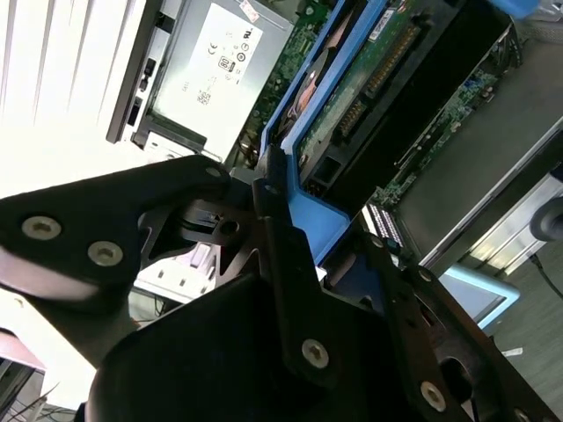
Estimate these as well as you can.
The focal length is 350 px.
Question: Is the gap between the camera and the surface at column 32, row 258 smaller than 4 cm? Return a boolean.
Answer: False

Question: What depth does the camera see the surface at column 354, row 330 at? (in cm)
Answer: Approximately 8.2 cm.

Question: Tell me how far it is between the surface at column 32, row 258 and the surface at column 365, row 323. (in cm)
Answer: Approximately 7.2 cm.

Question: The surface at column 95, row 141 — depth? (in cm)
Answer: Approximately 48.0 cm.

